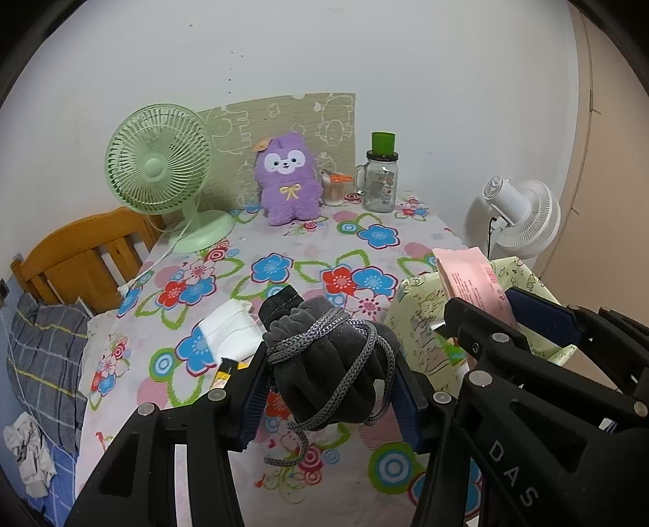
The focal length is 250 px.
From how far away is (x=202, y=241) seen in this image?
19.10 inches

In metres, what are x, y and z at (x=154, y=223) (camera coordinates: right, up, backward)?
(-0.473, 0.163, -0.552)

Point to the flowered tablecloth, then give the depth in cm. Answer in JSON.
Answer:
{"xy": [325, 251], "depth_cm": 45.3}

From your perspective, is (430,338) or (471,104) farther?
(471,104)

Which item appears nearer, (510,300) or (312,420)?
(312,420)

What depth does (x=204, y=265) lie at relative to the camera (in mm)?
443

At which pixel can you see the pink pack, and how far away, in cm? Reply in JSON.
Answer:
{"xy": [471, 280], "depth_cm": 12.7}

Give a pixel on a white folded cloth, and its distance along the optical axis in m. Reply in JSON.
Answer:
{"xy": [231, 328], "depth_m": 0.296}

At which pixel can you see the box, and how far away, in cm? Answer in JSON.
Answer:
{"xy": [418, 316], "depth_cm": 20.8}

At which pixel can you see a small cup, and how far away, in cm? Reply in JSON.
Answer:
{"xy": [335, 191], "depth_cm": 57.0}

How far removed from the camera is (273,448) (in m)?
0.210

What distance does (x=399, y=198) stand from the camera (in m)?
0.631

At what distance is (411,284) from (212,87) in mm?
602

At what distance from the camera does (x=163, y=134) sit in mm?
290

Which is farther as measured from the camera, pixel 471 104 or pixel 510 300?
pixel 471 104

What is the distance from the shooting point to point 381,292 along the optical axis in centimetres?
37.0

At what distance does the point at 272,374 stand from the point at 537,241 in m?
0.784

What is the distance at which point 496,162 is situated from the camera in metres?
0.652

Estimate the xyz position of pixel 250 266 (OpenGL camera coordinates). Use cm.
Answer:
(-13.7, 3.0, -43.2)

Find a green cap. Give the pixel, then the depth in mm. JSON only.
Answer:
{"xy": [383, 143], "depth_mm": 462}

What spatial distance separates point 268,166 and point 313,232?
183mm

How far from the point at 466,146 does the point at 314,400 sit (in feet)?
2.736

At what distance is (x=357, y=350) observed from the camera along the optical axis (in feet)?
0.306
